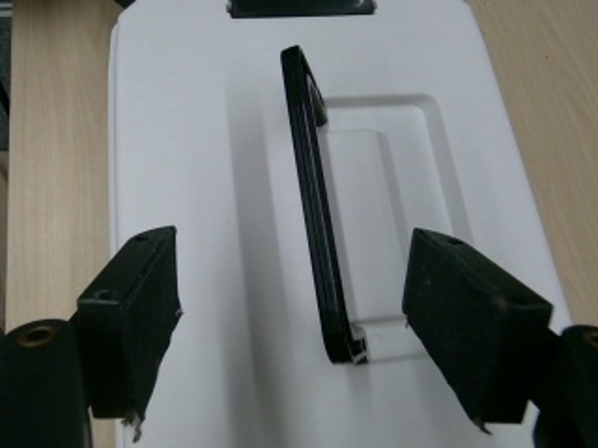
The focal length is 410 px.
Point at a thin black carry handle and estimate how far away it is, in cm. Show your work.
Location: (344, 346)
Edge pixels: (294, 47), (347, 361)
Apparent size = √((347 − 294)² + (361 − 47)²) = 318 px
Physical size ≈ 10.9 cm
Depth = focal length × physical size / apparent size = 410 × 10.9 / 318 = 14.1 cm
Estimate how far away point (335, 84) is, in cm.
18.4
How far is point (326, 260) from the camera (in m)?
0.14
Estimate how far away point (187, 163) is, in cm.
16.8
